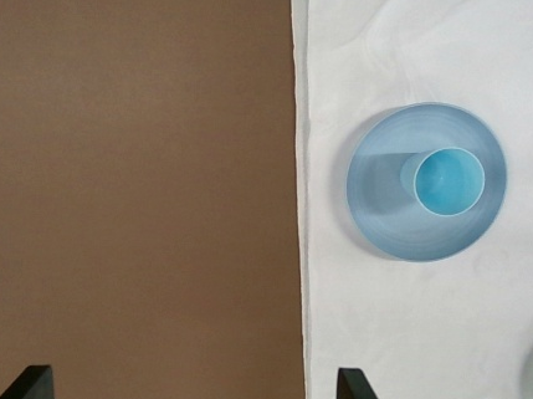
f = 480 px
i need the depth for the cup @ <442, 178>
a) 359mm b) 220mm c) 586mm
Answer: c
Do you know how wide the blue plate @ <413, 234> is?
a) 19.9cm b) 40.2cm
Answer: a
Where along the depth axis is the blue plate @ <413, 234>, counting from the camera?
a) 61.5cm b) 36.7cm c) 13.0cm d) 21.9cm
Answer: a
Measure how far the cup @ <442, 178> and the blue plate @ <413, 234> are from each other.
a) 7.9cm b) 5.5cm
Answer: a
